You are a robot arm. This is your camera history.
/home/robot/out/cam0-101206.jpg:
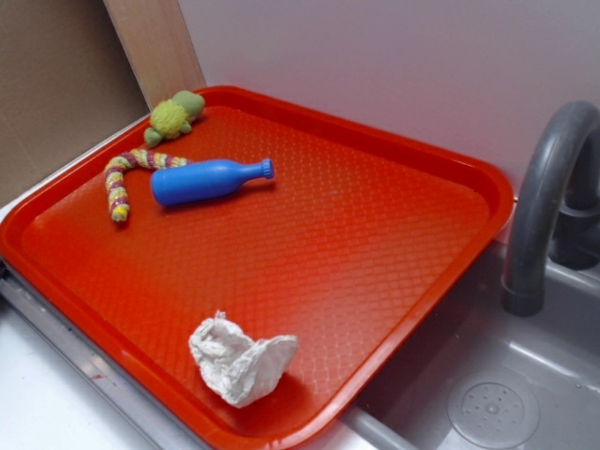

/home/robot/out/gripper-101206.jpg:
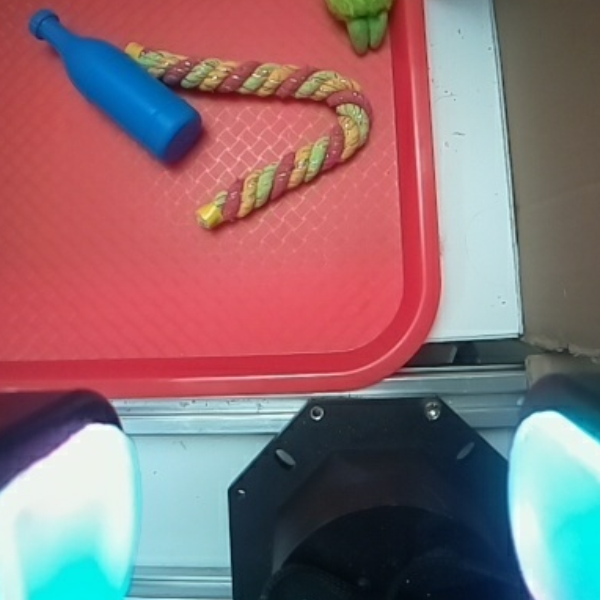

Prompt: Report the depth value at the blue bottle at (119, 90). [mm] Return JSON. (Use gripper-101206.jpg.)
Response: {"estimate_mm": 269}

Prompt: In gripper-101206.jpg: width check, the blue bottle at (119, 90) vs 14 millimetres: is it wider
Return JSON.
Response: {"estimate": true}

